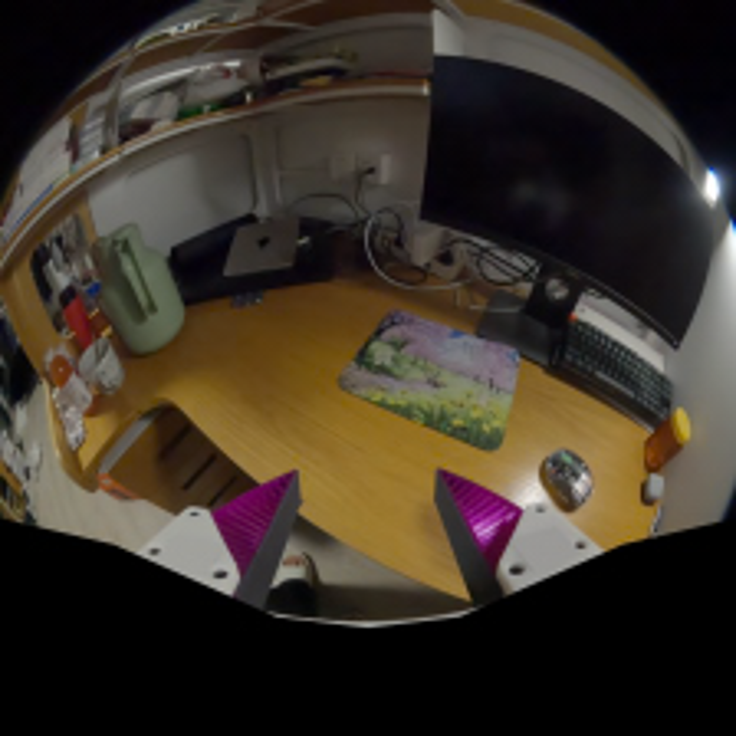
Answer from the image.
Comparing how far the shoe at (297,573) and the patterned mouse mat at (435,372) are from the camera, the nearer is the patterned mouse mat.
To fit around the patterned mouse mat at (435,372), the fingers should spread 26.9 cm.
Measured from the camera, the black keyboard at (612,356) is 40.5 cm away.
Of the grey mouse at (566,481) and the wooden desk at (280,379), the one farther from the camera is the wooden desk.
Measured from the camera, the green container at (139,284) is 34.1 cm away.
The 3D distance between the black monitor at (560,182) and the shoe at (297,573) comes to 121.7 cm.
